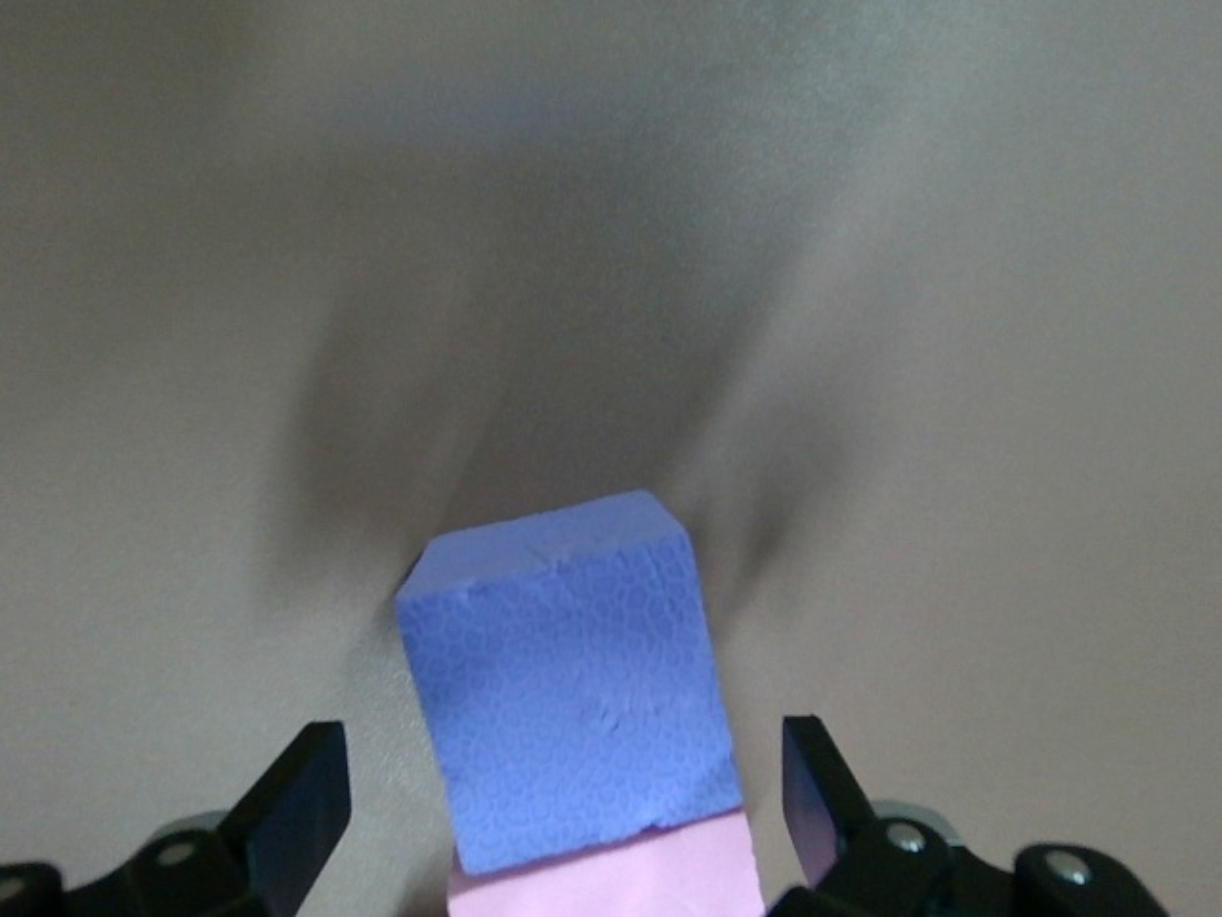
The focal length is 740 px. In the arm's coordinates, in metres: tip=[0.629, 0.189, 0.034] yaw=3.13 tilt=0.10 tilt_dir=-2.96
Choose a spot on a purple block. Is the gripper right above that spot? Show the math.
Purple block: at (564, 681)
Going straight down, the gripper lands at: (567, 730)
Gap right in the image ≈ -0.001 m
Gap up in the image ≈ 0.021 m
Image right, in the arm's axes = (cos(yaw), sin(yaw)) = (cos(3.13), sin(3.13)) = (-1.000, 0.012)
Image up, in the arm's axes = (-sin(yaw), cos(yaw)) = (-0.012, -1.000)
Move = gap right × image right + gap up × image up = -0.001 × (-1.000, 0.012) + 0.021 × (-0.012, -1.000) = (0.001, -0.021) m
Goal = tip + move = (0.629, 0.189) + (0.001, -0.021) = (0.630, 0.168) m
Length of the move = √(0.001² + (-0.021)²) = 0.021 m
Lined up (within 0.02 m)? 0.021 ≥ 0.02, so no
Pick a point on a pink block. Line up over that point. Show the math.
Pink block: at (611, 883)
Going straight down, the gripper lands at: (567, 730)
Gap right in the image ≈ 0.007 m
Gap up in the image ≈ -0.021 m
Image right, in the arm's axes = (cos(yaw), sin(yaw)) = (cos(3.13), sin(3.13)) = (-1.000, 0.012)
Image up, in the arm's axes = (-sin(yaw), cos(yaw)) = (-0.012, -1.000)
Move = gap right × image right + gap up × image up = 0.007 × (-1.000, 0.012) + (-0.021) × (-0.012, -1.000) = (-0.007, 0.021) m
Goal = tip + move = (0.629, 0.189) + (-0.007, 0.021) = (0.622, 0.210) m
Length of the move = √((-0.007)² + 0.021²) = 0.022 m
Already lined up (within 0.02 m)? 0.022 ≥ 0.02, so no
